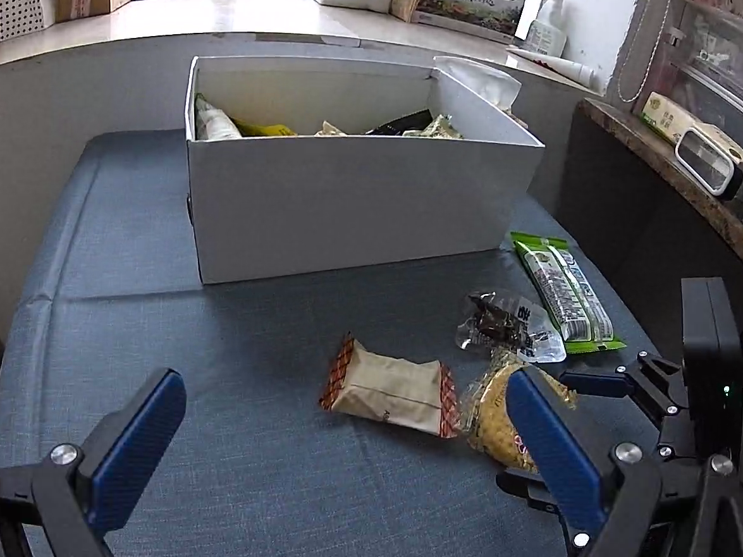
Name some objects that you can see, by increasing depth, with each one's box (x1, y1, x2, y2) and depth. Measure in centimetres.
1. clear plastic snack packet: [460, 348, 577, 472]; 21.7 cm
2. beige snack package: [319, 334, 458, 438]; 22.6 cm
3. white box: [185, 56, 544, 283]; 26.5 cm
4. clear plastic snack packet: [456, 290, 567, 364]; 28.8 cm
5. green snack package: [510, 232, 625, 354]; 29.2 cm

